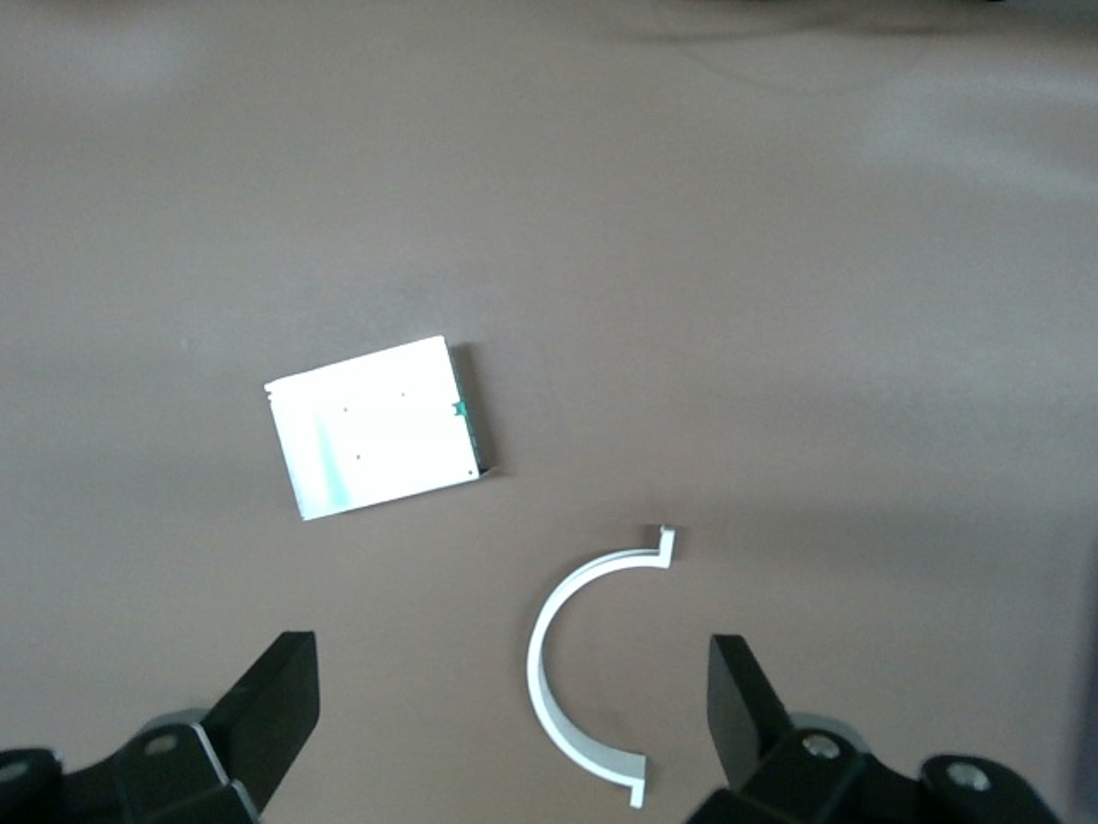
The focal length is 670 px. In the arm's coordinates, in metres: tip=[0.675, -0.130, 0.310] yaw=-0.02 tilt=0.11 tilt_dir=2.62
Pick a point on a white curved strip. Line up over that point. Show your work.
White curved strip: at (615, 764)
Going straight down, the gripper lands at: (581, 489)
Offset right in the image: about 0.021 m
Offset up in the image: about -0.196 m
Image right, in the arm's axes = (cos(yaw), sin(yaw)) = (cos(-0.02), sin(-0.02)) = (1.000, -0.020)
Image up, in the arm's axes = (-sin(yaw), cos(yaw)) = (0.020, 1.000)
Move = offset right * image right + offset up * image up = 0.021 * (1.000, -0.020) + (-0.196) * (0.020, 1.000) = (0.017, -0.196) m
Goal = tip + move = (0.675, -0.130) + (0.017, -0.196) = (0.692, -0.326) m
Length of the move = sqrt(0.017^2 + (-0.196)^2) = 0.197 m
Already lined up (within 0.02 m)? 0.197 >= 0.02, so no
